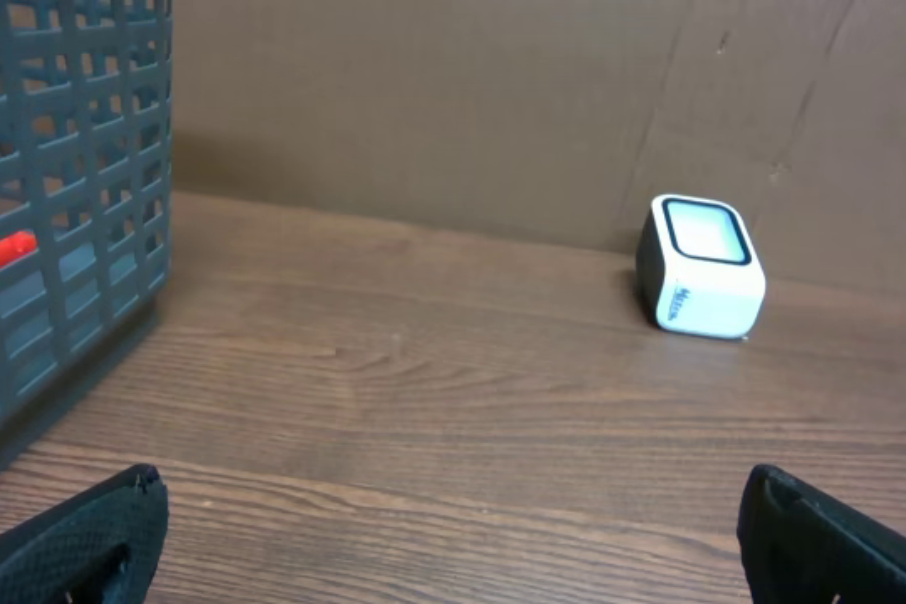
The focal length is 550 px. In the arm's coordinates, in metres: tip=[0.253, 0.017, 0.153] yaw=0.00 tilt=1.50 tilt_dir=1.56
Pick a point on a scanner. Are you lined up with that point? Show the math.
Scanner: pixel (703, 265)
Going straight down, the gripper lands: below the image
Error right in the image ≈ 0.240 m
Error up in the image ≈ 0.359 m
Image right, in the arm's axes = (cos(yaw), sin(yaw)) = (cos(0.00), sin(0.00)) = (1.000, 0.000)
Image up, in the arm's axes = (-sin(yaw), cos(yaw)) = (0.000, 1.000)
Move = error right * image right + error up * image up = 0.240 * (1.000, 0.000) + 0.359 * (0.000, 1.000) = (0.240, 0.359) m
New position = tip + move = (0.253, 0.017) + (0.240, 0.359) = (0.493, 0.376) m
Distance to move = sqrt(0.240^2 + 0.359^2) = 0.432 m
Lined up (within 0.02 m)? 0.432 >= 0.02, so no
